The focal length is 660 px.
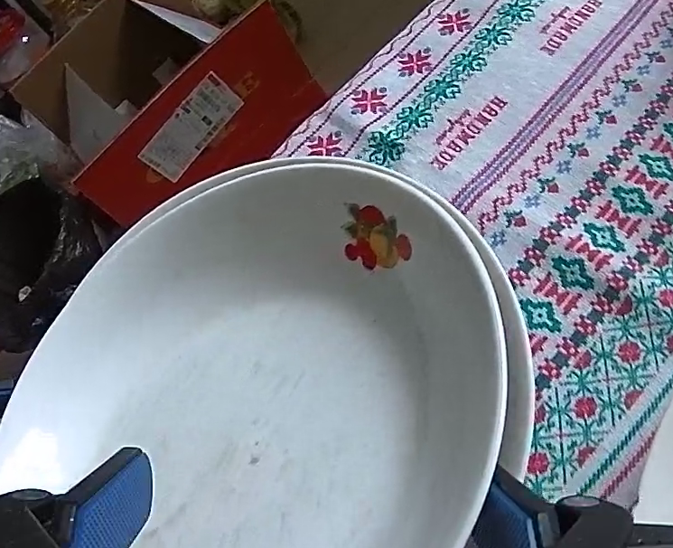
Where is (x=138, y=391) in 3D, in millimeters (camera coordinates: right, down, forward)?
(-62, 36, 202)

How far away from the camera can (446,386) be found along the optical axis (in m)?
0.151

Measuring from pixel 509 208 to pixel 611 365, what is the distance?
6.8 cm

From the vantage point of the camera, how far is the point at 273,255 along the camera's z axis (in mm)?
204

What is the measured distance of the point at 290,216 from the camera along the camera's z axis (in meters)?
0.202

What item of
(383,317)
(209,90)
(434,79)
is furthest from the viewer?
(209,90)

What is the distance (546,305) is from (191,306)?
0.113 m

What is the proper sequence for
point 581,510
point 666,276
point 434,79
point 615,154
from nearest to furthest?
point 581,510
point 666,276
point 615,154
point 434,79

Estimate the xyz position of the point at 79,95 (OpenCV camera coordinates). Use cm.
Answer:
(-35.7, -25.4, 87.5)

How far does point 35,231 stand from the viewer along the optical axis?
94.1 centimetres

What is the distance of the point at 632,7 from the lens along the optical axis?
0.824 ft

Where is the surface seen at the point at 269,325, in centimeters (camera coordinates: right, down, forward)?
(-2.0, 1.5, 19.7)

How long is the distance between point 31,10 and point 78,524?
1.336 metres

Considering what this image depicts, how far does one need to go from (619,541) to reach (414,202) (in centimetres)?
10.9

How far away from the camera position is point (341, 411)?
17.0cm

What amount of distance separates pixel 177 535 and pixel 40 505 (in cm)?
8.5

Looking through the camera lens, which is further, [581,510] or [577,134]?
[577,134]

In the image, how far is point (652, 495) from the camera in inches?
5.57

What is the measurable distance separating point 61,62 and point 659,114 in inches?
35.42

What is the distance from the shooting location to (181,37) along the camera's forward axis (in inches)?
39.08

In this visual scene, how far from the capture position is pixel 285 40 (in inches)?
30.03

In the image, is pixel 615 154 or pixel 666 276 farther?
pixel 615 154
